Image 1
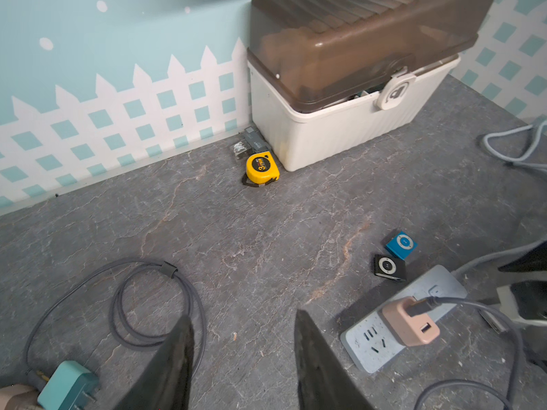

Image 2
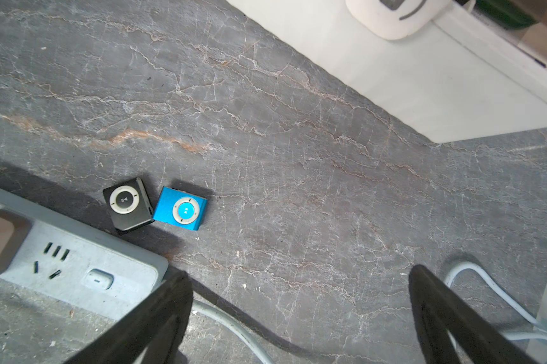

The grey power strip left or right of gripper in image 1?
Right.

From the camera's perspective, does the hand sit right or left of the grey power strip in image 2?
Right.

